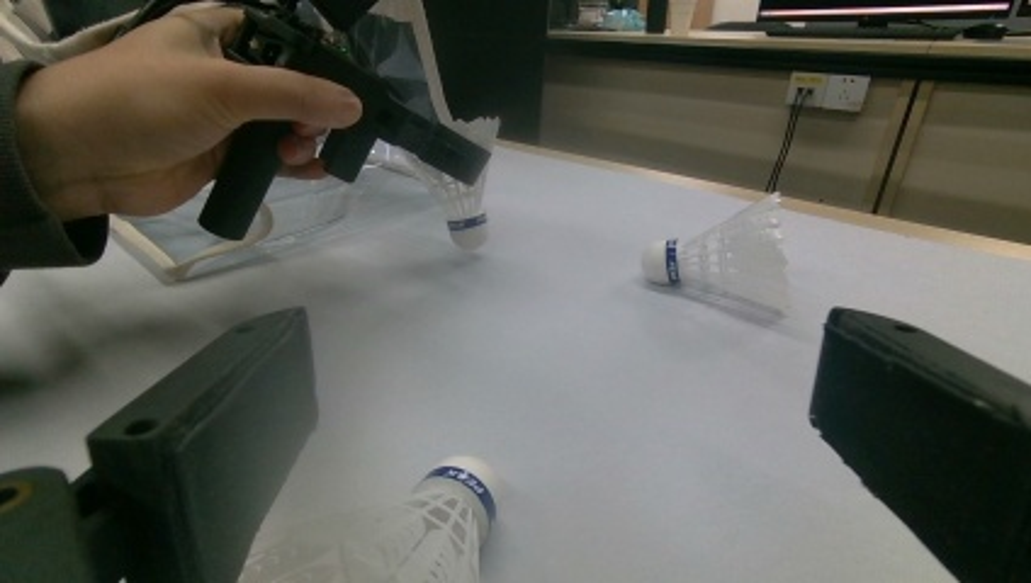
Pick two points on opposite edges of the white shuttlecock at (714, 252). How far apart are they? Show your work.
True size ~ 7.4 cm
Edge pixels: (645, 252), (781, 252)
Apparent size = 781 - 645 = 136 px
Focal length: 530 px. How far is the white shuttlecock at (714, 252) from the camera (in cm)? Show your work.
Distance from the camera = focal length * true size / apparent size = 530 * 7.4 / 136 = 28.8 cm
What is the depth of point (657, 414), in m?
0.216
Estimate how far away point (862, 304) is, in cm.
29.3
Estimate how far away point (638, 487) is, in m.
0.183
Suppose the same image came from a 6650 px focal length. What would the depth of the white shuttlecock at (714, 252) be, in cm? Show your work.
Distance from the camera = focal length * true size / apparent size = 6650 * 7.4 / 136 = 361.8 cm
